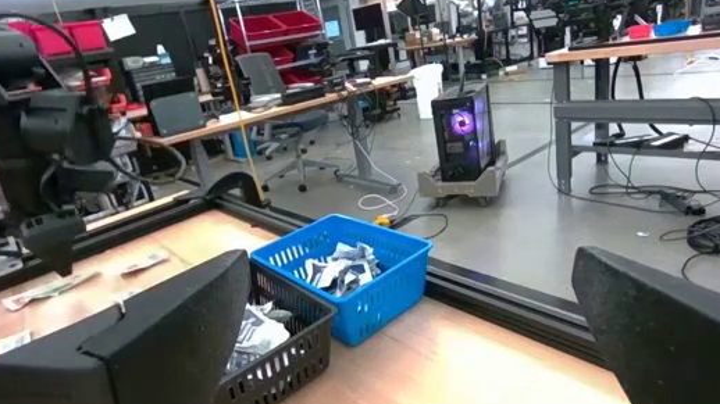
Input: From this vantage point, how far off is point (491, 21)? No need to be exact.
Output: Its depth is about 159 inches.
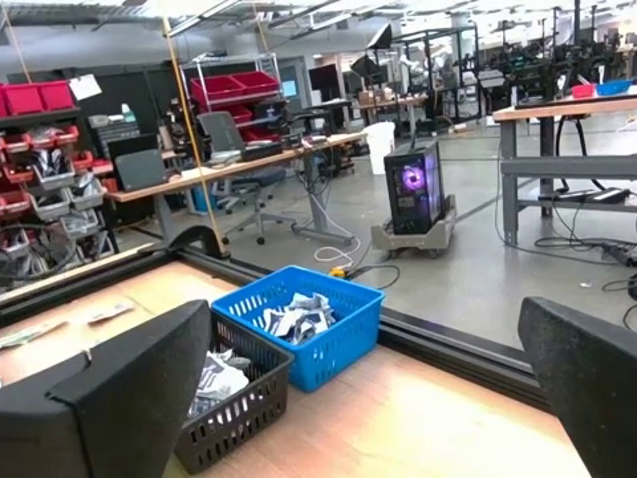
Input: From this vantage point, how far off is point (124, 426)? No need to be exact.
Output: Its depth is about 3 inches.
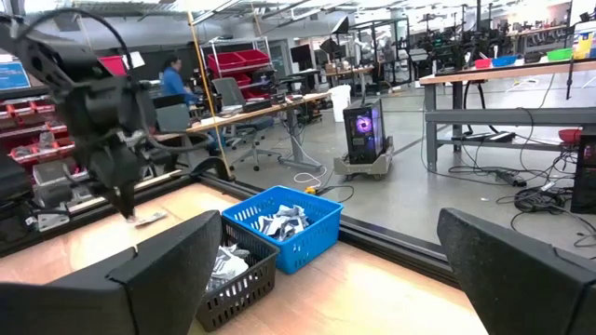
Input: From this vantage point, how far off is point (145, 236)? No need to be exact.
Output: Its depth is about 22 inches.
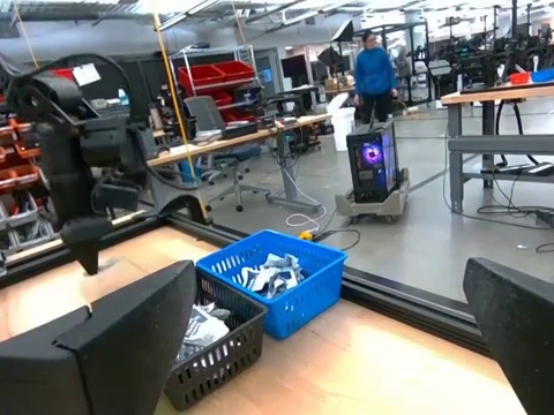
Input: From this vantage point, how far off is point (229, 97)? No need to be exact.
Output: Its depth is about 133 inches.
